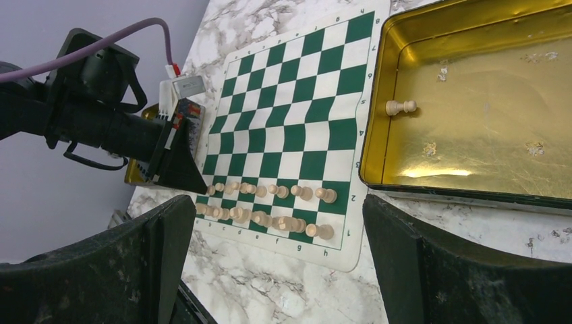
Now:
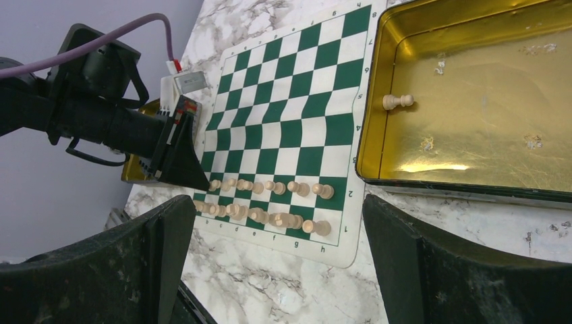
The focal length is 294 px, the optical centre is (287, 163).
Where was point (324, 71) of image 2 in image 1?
[327, 76]
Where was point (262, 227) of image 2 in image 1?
[264, 231]
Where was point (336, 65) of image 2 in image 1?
[339, 70]
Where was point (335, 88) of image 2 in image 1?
[338, 93]
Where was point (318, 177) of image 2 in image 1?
[321, 182]
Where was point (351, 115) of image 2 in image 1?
[354, 120]
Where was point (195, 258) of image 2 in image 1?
[197, 260]
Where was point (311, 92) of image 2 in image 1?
[314, 97]
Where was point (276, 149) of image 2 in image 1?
[280, 153]
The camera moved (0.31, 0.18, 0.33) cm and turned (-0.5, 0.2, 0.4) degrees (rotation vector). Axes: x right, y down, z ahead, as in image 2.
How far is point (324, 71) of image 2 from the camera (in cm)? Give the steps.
Same point in image 1: (327, 76)
Lens distortion: small
Without the rotation = (327, 76) rotated by (0.5, -0.2, -0.4) degrees = (325, 73)
Disparity in y = 73 - 71 = 2 px, too small to triangulate
Estimated depth ~ 38.1 cm
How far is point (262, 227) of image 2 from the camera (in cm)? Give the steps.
Same point in image 1: (264, 231)
Lens distortion: small
Without the rotation = (264, 231) rotated by (0.5, -0.2, -0.4) degrees = (263, 228)
Disparity in x = 263 - 262 = 1 px, too small to triangulate
Estimated depth ~ 38.4 cm
